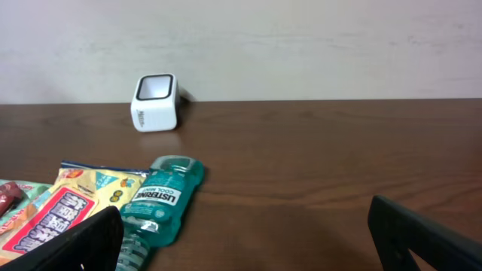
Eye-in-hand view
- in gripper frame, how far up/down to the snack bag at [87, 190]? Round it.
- The up/down move of the end effector in its own frame that lines it up with the snack bag at [87, 190] is 5 inches down.
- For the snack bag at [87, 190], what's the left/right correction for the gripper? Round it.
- 8 inches to the left to line up with the snack bag at [87, 190].
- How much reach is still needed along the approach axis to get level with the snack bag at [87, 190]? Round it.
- 7 inches in the pointing direction.
